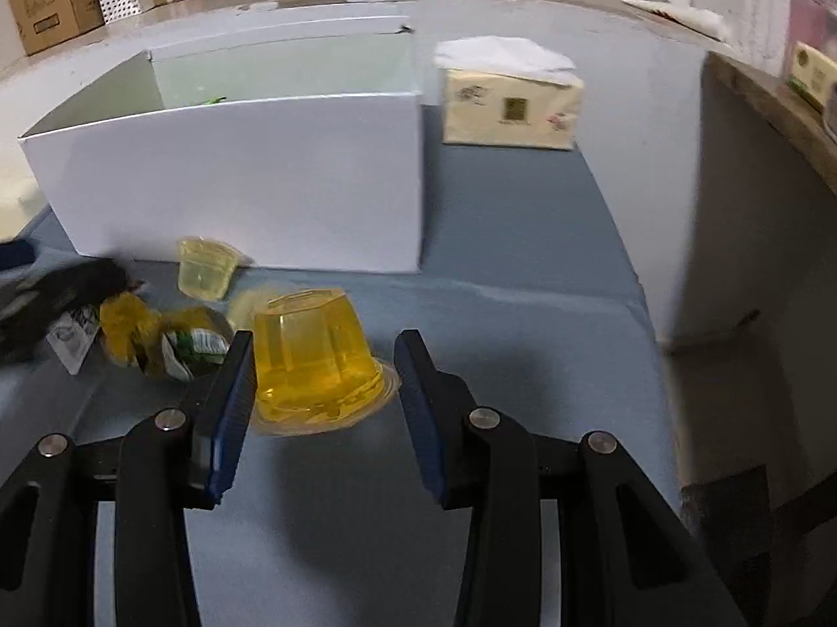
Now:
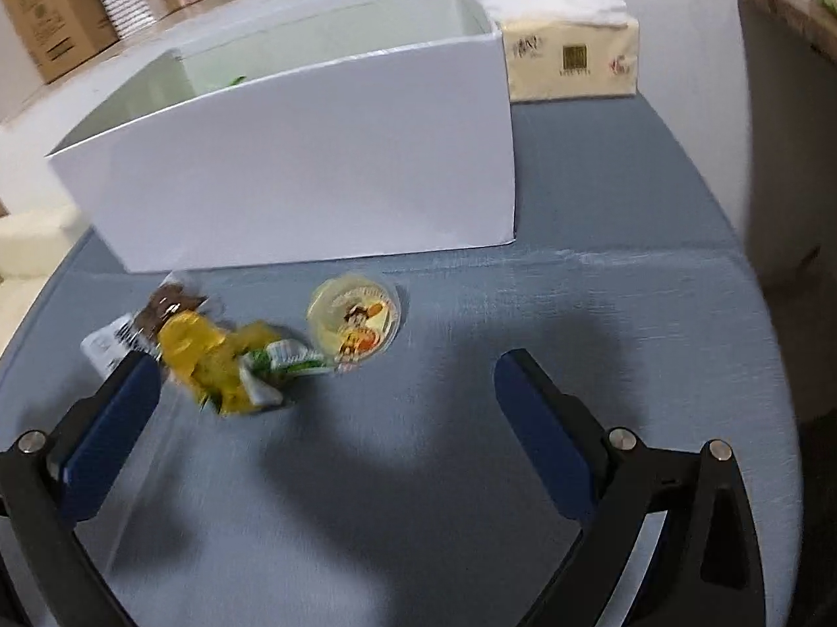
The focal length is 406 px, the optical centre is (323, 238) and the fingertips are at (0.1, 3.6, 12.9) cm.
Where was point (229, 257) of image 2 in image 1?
[164, 253]
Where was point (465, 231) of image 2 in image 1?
[374, 256]
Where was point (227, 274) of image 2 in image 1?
[162, 266]
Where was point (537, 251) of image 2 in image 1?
[439, 281]
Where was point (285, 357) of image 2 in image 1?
[206, 345]
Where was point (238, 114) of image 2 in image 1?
[192, 131]
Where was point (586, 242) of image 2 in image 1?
[488, 278]
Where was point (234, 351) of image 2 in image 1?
[161, 328]
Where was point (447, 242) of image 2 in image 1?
[356, 264]
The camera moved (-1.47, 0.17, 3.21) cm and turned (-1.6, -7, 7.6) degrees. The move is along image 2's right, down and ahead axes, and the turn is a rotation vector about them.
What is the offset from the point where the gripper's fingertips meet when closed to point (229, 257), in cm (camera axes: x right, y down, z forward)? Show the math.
In image 1: (164, 253)
Lens distortion: small
Without the rotation = (164, 253) rotated by (1.6, 7, -7.6) degrees = (221, 258)
Parallax in x = 221 − 229 = -8 px, too small to triangulate
Depth ≈ 25.9 cm
Right of the camera = (x − centre x) × depth ÷ focal length = (229 − 323) × 25.9 ÷ 406 = -6.0 cm
Down from the camera = (y − centre y) × depth ÷ focal length = (257 − 238) × 25.9 ÷ 406 = 1.2 cm
Offset = (right, down, depth) − fingertips = (-6.0, 1.2, 25.9) − (0.1, 3.6, 12.9) = (-6.1, -2.4, 13.0) cm
Between the fingers? no
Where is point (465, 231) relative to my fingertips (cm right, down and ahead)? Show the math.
In image 1: (374, 256)
Lens distortion: too large to triangulate
Depth ≈ 20.8 cm
Right of the camera ≈ 7.6 cm
Down from the camera ≈ -0.3 cm
Offset = (right, down, depth) − fingertips = (7.6, -0.3, 20.8) − (0.1, 3.6, 12.9) = (7.5, -3.9, 7.9) cm
Between the fingers? no
